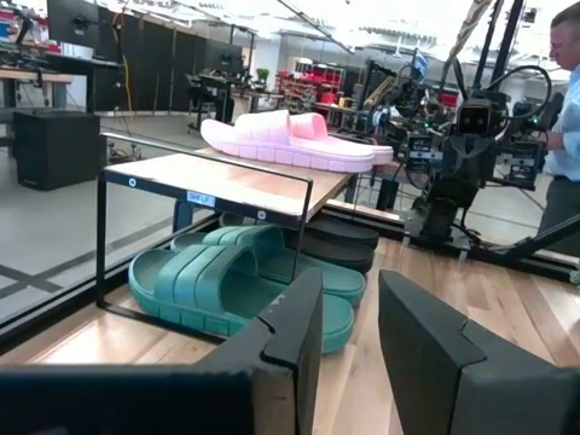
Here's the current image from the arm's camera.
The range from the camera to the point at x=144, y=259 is 46.8 centimetres.
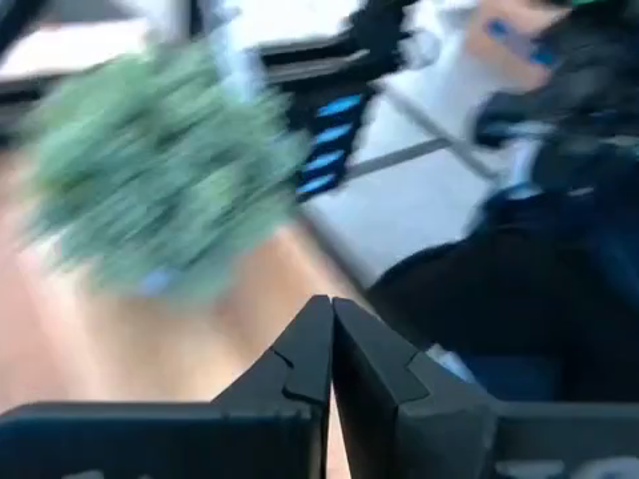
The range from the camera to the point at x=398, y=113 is 217.2 centimetres.
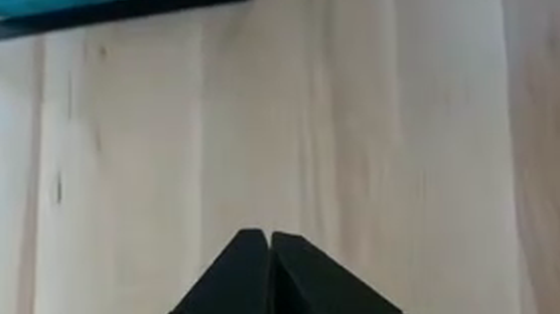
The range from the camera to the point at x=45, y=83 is 33.0 centimetres.
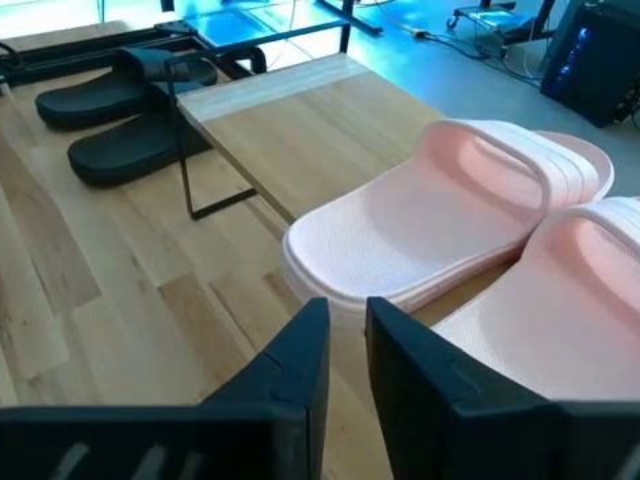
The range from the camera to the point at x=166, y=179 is 52.5 centimetres.
